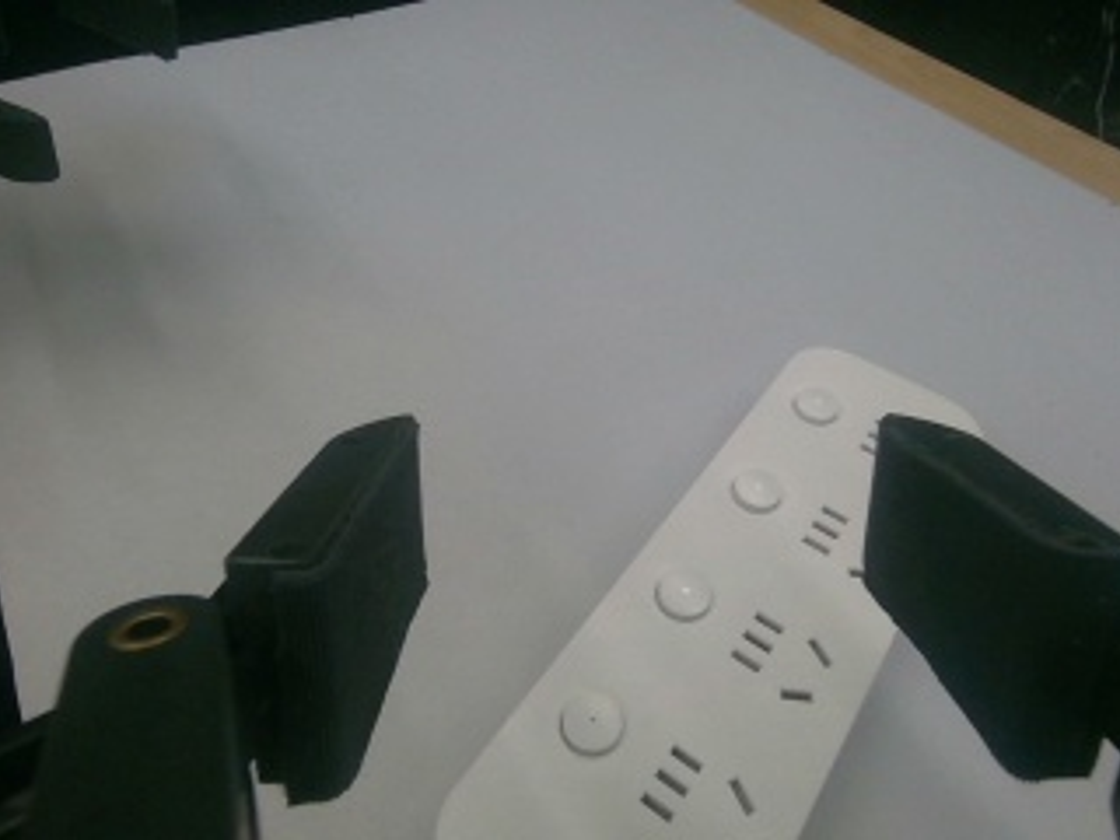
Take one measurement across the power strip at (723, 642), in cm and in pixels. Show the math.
Physical span ≈ 6.5 cm
Endpoints: (630, 569), (845, 737)
Apparent span = √((845 - 630)² + (737 - 569)²) = 273 px
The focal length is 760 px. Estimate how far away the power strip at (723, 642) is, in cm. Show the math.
Depth = focal length · physical span / apparent span = 760 · 6.5 / 273 = 18.1 cm
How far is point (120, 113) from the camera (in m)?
0.42
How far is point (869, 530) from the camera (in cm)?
10.1
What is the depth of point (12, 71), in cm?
45.5
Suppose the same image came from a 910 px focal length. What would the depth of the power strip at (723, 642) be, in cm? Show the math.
Depth = focal length · physical span / apparent span = 910 · 6.5 / 273 = 21.7 cm
